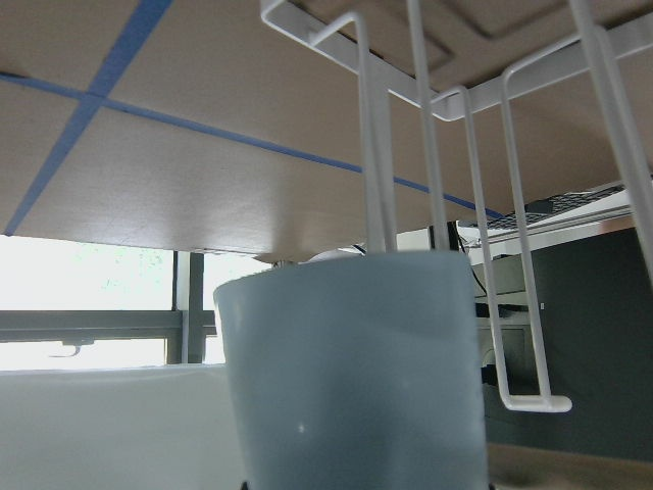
Q: Camera distance of the spot at (325, 410)? [m] Digits only.
A: 0.093
Q: Nearer to camera: the spot at (386, 215), or the spot at (277, 442)?
A: spot at (277, 442)
Q: distance from camera to the spot at (95, 210)? [m] Digits only.
A: 0.458
